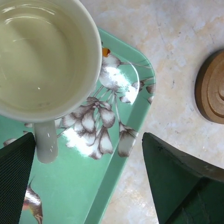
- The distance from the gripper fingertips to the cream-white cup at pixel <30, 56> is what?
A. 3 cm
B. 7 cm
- B
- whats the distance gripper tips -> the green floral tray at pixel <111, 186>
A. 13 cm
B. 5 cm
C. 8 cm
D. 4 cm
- A
